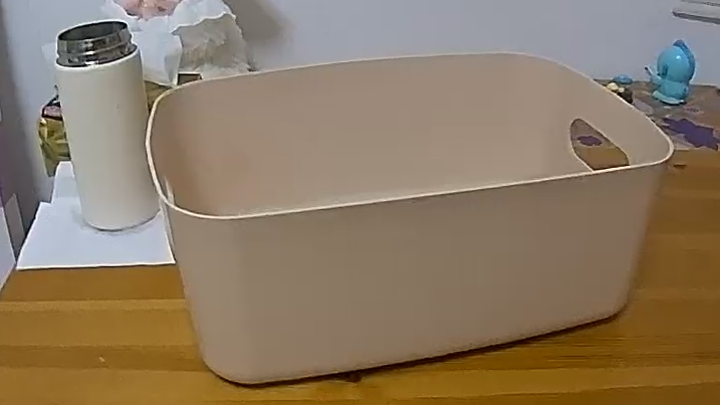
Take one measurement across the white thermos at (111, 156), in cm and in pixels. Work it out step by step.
Physical span ≈ 16.0 cm
Endpoints: (90, 22), (123, 230)
Apparent span = √((123 − 90)² + (230 − 22)²) = 211 px
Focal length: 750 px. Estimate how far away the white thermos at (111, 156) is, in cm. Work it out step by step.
Distance from the camera = focal length × physical span / apparent span = 750 × 16.0 / 211 = 56.9 cm
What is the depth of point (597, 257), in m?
0.40
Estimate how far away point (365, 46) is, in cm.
81.4
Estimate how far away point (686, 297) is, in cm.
46.2
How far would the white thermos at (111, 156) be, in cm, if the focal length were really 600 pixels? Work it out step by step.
Distance from the camera = focal length × physical span / apparent span = 600 × 16.0 / 211 = 45.5 cm
